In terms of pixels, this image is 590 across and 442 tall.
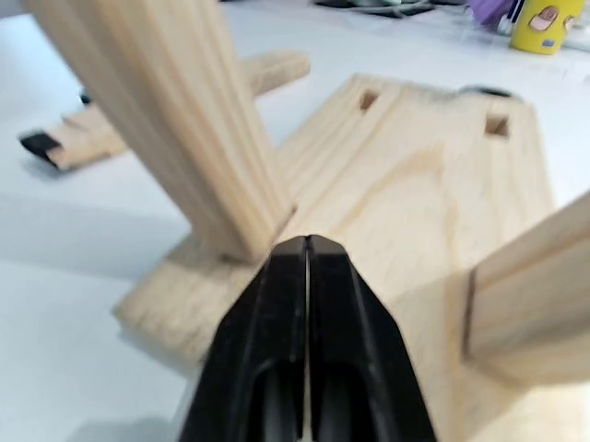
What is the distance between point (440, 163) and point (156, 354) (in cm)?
15.6

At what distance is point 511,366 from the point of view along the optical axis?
3.09 inches

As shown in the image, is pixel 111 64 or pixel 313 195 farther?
pixel 313 195

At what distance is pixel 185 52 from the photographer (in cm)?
6.8

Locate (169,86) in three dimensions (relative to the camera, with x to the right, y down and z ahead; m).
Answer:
(-0.031, -0.035, 0.067)

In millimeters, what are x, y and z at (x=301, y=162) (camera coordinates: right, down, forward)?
(1, -39, 150)

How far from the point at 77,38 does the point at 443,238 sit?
0.130 meters

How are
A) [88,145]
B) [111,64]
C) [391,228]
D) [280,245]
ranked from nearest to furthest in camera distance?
1. [111,64]
2. [280,245]
3. [391,228]
4. [88,145]

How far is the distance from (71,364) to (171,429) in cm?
4.5

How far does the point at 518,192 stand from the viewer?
13.6 centimetres

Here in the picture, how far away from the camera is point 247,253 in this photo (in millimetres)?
106

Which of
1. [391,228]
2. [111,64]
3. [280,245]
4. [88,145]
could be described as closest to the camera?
[111,64]

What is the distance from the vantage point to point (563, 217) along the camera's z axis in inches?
2.98

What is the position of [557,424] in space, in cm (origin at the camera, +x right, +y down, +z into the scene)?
(7.2, 5.3, 7.5)

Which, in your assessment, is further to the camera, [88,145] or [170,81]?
[88,145]

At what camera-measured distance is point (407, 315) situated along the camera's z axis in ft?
0.316

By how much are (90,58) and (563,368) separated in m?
0.137

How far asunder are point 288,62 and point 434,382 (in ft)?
0.944

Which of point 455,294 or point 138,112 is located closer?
point 138,112

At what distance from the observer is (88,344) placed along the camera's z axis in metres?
0.101

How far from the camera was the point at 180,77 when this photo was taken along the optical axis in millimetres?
68

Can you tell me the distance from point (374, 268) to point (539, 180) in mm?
109

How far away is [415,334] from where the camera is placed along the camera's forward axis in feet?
0.303
